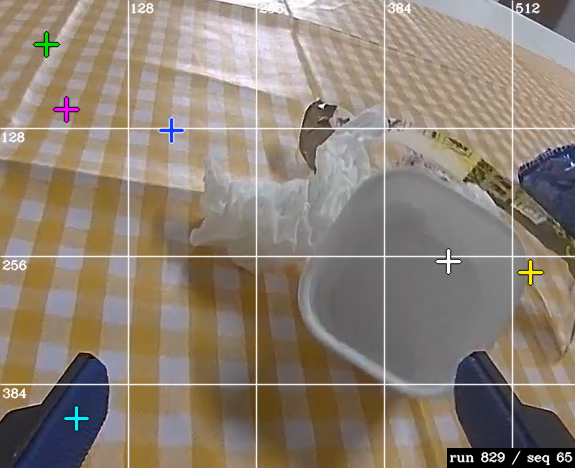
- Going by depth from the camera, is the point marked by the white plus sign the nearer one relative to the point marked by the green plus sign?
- Yes
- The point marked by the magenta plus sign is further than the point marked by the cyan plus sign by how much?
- 15.5 cm
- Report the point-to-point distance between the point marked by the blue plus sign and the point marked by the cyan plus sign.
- 19.7 cm
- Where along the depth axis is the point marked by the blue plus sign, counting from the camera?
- 26.5 cm
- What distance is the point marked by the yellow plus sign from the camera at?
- 28.4 cm
